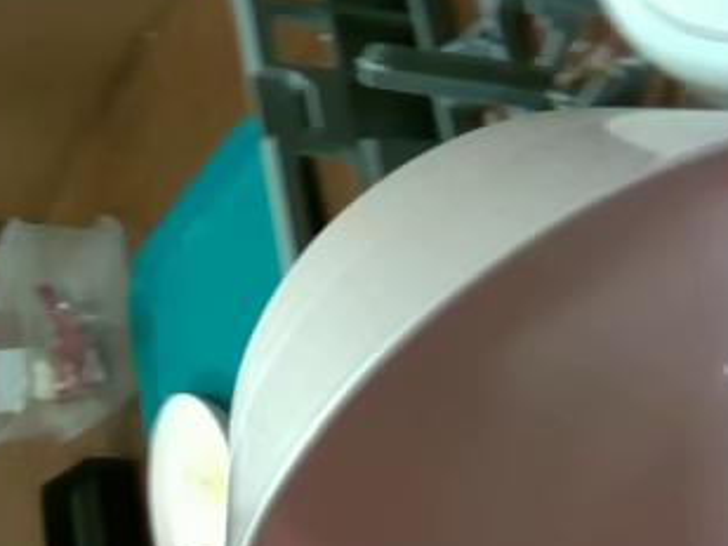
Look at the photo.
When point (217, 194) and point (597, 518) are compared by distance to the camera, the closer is point (597, 518).
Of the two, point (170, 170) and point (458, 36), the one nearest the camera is point (458, 36).
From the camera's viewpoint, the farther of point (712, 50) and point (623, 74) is point (623, 74).
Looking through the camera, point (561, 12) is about 30 cm away.
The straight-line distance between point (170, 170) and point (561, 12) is 42 cm.
